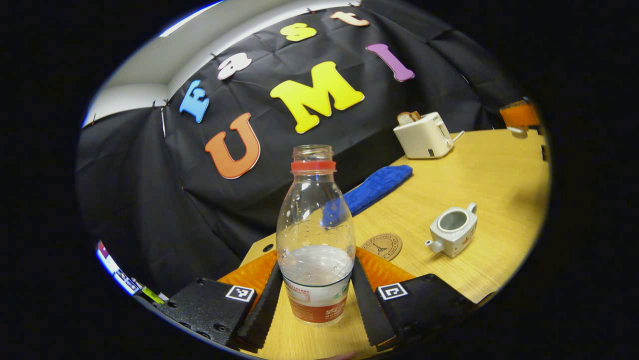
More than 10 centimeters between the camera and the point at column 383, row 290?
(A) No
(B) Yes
A
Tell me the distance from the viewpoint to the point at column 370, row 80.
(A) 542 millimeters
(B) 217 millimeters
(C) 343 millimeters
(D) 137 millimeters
A
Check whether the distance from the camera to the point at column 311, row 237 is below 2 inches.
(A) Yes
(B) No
B
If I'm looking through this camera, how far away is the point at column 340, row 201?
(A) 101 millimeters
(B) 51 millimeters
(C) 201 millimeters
A
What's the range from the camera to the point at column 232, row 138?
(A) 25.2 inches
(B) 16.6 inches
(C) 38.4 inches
A
